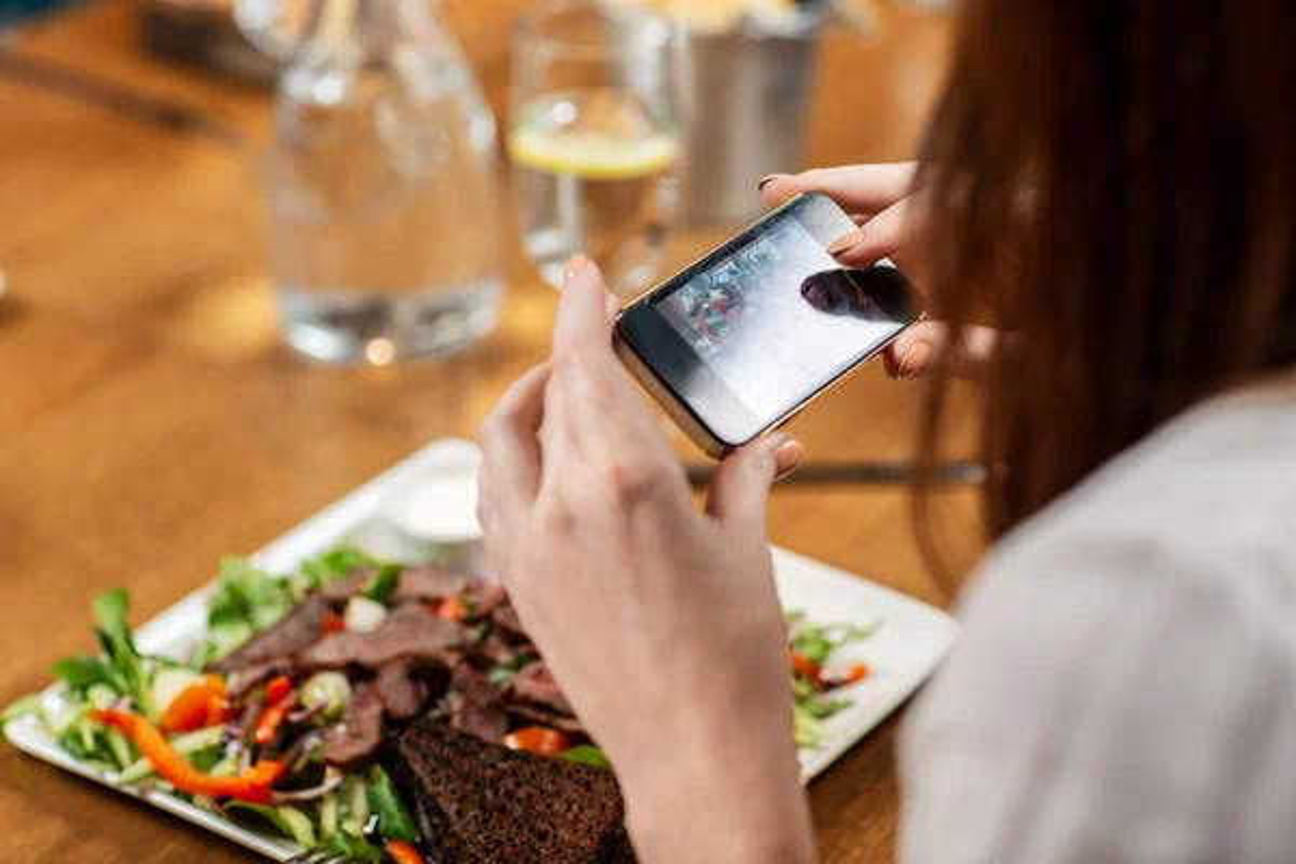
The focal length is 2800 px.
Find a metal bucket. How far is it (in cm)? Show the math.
Pixel: (744, 117)
Opposite edges: (711, 223), (770, 33)
Apparent size = √((770 − 711)² + (223 − 33)²) = 199 px
Actual size ≈ 10.0 cm
Depth = focal length × actual size ÷ apparent size = 2800 × 10.0 ÷ 199 = 140.7 cm
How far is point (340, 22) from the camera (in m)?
1.311
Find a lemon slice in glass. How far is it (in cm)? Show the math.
Pixel: (592, 152)
Opposite edges: (508, 147), (677, 156)
Apparent size = √((677 − 508)² + (156 − 147)²) = 169 px
Actual size ≈ 7.7 cm
Depth = focal length × actual size ÷ apparent size = 2800 × 7.7 ÷ 169 = 127.6 cm
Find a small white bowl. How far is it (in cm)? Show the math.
Pixel: (439, 504)
Opposite edges: (435, 446), (446, 564)
Apparent size = √((446 − 435)² + (564 − 446)²) = 119 px
Actual size ≈ 4.9 cm
Depth = focal length × actual size ÷ apparent size = 2800 × 4.9 ÷ 119 = 115.3 cm
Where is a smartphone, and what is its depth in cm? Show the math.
Pixel: (761, 325)
Opposite edges: (644, 387), (888, 262)
Apparent size = √((888 − 644)² + (387 − 262)²) = 274 px
Actual size ≈ 8.8 cm
Depth = focal length × actual size ÷ apparent size = 2800 × 8.8 ÷ 274 = 89.9 cm
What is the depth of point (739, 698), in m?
0.828
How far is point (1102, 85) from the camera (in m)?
0.747
